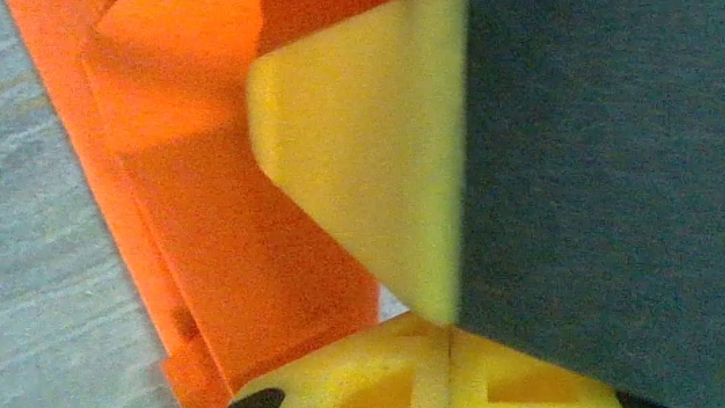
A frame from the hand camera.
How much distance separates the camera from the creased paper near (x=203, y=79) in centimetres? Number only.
7.3
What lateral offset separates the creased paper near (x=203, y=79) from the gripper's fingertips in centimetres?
left: 3.4
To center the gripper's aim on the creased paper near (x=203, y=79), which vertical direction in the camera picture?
up
